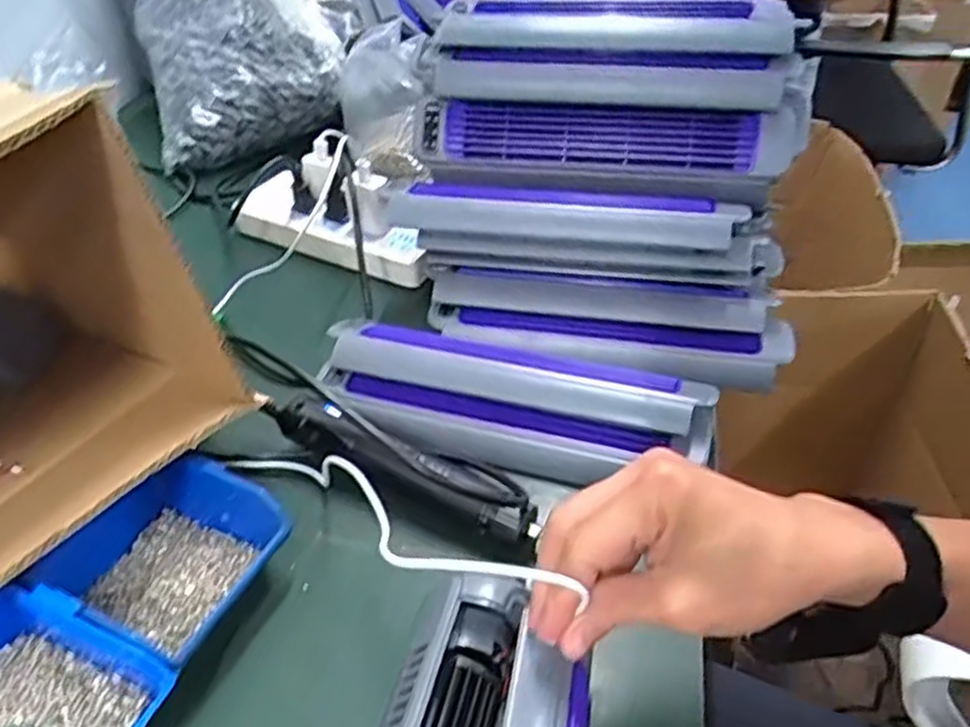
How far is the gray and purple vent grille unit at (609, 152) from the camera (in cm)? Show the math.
Opposite edges: (412, 143), (801, 150)
Real size ~ 32.1 cm
Size in pixels = sqrt((801 - 412)**2 + (150 - 143)**2) = 389 px
Focal length ~ 750 px
Depth = focal length * real size / size in pixels = 750 * 32.1 / 389 = 61.9 cm
